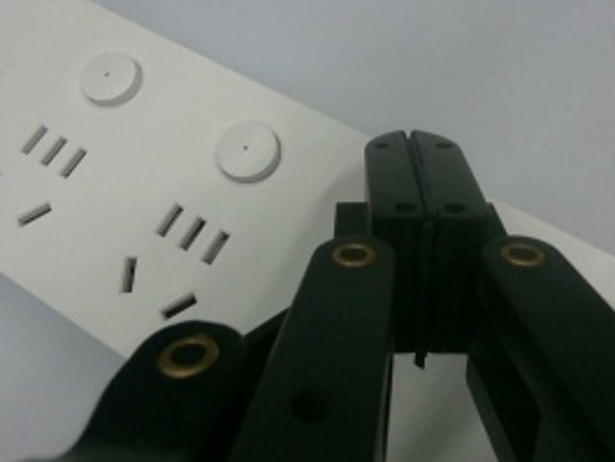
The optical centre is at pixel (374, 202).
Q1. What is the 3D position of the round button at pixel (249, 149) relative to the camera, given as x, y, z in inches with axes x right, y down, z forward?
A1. -1.1, -0.5, 4.6

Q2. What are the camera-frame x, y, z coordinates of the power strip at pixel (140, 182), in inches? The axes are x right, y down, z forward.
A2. -2.1, -0.2, 4.6

